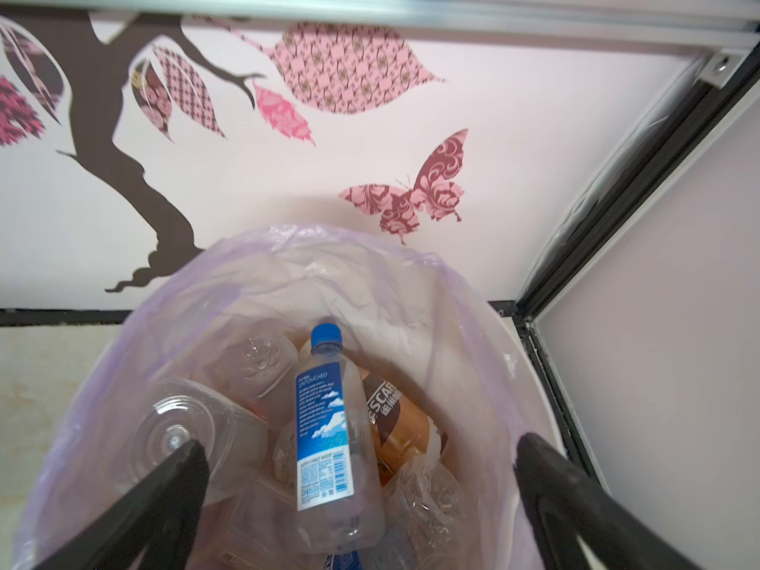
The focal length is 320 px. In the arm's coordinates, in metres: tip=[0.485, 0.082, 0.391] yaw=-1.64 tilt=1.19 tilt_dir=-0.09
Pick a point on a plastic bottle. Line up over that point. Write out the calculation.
Plastic bottle: pixel (340, 495)
Spot straight below the gripper: (342, 518)
Error right in the picture: about -0.002 m
Error up in the picture: about 0.011 m
Picture right, in the arm's axes = (cos(yaw), sin(yaw)) = (cos(-1.64), sin(-1.64)) = (-0.069, -0.998)
Picture up, in the arm's axes = (-sin(yaw), cos(yaw)) = (0.998, -0.069)
Move = error right * picture right + error up * picture up = -0.002 * (-0.069, -0.998) + 0.011 * (0.998, -0.069) = (0.011, 0.001) m
Goal = tip + move = (0.485, 0.082) + (0.011, 0.001) = (0.496, 0.083) m
Distance to move = sqrt(0.011^2 + 0.001^2) = 0.011 m
Lined up before moving (within 0.02 m)? 0.011 < 0.02, so yes
